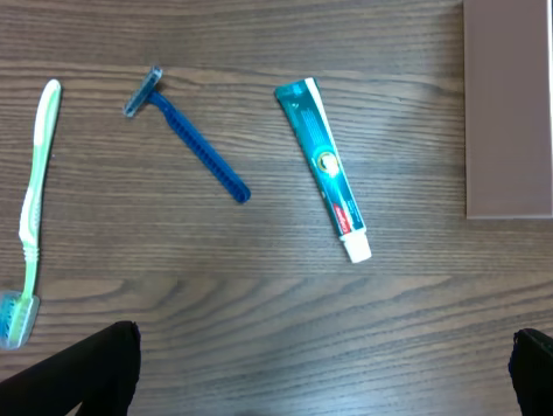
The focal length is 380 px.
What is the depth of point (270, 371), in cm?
28.6
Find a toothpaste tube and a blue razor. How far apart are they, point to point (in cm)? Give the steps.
Toothpaste tube: pixel (299, 98), depth ~ 28.8 cm
Blue razor: pixel (146, 95), depth ~ 27.5 cm
Gap in the image plane ~ 11.0 cm
Depth gap = 28.8 - 27.5 = 1.3 cm
Distance = sqrt(gap in the image plane**2 + depth gap**2) = sqrt(11.0**2 + 1.3**2) = 11.1 cm
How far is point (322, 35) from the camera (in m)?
0.301
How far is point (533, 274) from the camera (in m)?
0.313
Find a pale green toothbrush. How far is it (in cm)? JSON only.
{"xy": [14, 310], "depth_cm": 25.9}
